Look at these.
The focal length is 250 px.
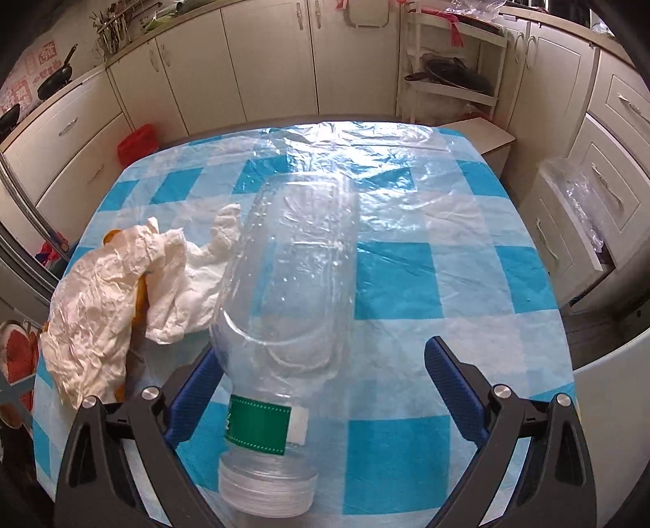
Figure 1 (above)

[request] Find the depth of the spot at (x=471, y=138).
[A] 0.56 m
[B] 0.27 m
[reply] [A]
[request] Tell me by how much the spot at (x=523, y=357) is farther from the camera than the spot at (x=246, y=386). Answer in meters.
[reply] 0.03 m
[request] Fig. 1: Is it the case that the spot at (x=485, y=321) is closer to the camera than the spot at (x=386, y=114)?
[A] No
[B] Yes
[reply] [B]
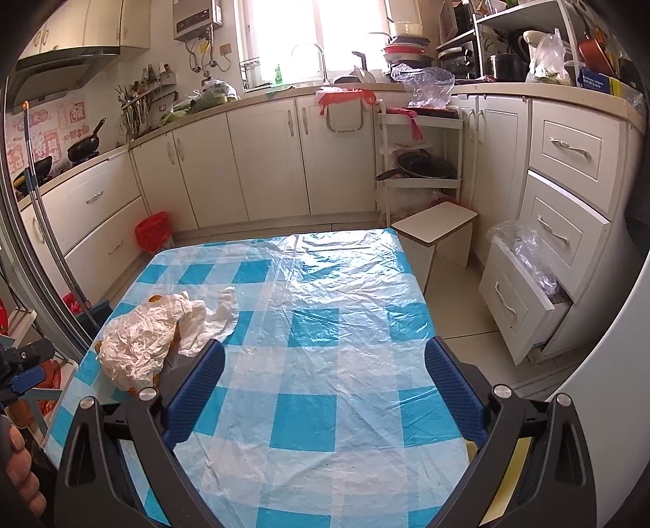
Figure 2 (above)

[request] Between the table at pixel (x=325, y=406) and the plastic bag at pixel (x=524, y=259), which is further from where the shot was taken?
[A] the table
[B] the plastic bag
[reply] [B]
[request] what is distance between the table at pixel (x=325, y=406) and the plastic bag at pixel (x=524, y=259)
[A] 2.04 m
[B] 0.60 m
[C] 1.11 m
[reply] [B]
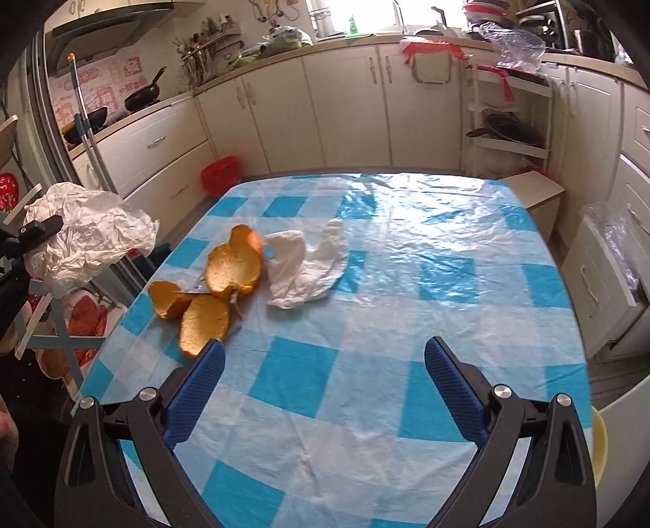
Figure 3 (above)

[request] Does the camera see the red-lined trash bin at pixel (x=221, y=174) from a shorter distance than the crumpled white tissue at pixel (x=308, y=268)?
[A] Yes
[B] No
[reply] [B]
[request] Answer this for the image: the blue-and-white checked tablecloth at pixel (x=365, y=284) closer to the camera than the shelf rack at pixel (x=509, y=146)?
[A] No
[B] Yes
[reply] [B]
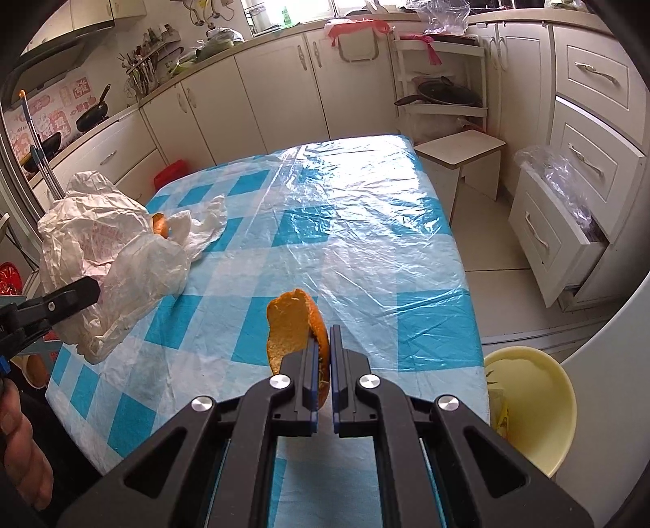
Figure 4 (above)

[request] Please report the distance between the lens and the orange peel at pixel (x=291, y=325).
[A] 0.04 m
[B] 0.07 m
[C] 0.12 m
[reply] [C]
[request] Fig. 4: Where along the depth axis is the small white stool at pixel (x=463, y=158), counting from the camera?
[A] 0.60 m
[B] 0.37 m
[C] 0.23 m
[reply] [A]
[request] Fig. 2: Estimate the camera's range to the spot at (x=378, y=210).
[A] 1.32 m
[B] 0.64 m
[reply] [A]
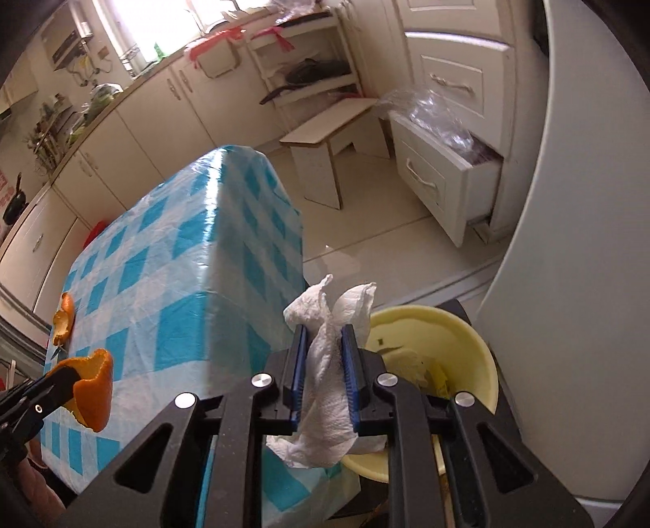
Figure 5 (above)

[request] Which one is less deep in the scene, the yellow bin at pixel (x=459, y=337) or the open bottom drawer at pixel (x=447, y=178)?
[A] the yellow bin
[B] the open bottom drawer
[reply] [A]
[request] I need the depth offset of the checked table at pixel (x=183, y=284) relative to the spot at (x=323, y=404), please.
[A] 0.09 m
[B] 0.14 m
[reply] [A]
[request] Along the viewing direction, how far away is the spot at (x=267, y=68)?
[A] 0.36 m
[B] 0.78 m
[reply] [B]
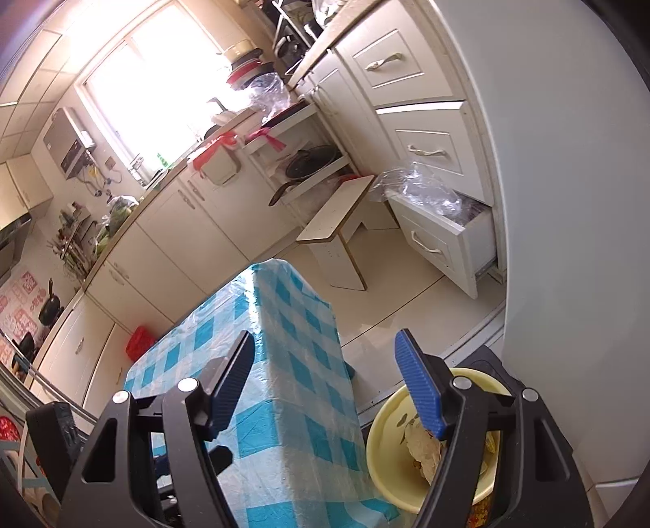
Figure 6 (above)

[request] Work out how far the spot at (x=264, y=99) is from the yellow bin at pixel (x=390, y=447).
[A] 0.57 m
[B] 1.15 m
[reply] [B]
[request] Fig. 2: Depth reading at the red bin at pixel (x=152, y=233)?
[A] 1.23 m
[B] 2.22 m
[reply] [A]
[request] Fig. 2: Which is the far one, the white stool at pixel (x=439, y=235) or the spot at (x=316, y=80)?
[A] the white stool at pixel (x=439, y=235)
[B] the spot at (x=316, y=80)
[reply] [B]
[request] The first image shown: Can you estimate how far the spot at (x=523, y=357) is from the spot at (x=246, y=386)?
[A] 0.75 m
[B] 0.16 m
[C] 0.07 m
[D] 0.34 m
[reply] [B]
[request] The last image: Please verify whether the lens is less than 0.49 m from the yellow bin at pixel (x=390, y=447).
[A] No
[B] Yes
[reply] [B]
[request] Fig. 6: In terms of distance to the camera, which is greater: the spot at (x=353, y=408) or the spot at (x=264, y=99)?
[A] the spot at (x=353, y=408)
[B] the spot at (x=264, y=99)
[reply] [B]
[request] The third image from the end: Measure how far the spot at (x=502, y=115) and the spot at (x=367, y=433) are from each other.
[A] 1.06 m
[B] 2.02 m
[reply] [A]
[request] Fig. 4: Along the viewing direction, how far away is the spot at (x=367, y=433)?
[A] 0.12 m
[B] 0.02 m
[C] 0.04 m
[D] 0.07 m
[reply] [D]
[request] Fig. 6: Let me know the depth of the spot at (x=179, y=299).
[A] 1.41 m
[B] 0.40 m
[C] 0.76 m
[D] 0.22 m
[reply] [A]
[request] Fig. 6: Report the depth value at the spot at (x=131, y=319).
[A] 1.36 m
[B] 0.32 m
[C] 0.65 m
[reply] [A]
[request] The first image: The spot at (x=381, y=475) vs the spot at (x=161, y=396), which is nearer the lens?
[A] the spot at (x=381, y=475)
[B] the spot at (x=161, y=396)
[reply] [B]
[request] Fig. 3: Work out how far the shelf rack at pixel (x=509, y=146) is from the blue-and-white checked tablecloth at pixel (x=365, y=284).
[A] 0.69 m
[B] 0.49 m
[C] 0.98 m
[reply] [C]
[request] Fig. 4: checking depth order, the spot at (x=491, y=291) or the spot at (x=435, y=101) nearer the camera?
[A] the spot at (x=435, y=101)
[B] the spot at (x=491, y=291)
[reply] [B]
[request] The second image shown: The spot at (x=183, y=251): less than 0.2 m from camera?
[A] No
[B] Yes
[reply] [A]
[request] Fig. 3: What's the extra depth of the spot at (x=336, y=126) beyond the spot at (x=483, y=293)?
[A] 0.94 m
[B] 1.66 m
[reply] [A]
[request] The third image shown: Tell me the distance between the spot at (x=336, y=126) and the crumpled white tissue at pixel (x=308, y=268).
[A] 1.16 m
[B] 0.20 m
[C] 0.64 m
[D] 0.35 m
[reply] [A]
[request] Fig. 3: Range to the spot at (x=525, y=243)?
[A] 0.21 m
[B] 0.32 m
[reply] [A]
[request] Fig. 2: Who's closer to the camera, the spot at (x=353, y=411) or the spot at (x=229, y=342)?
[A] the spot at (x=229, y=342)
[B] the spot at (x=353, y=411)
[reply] [B]
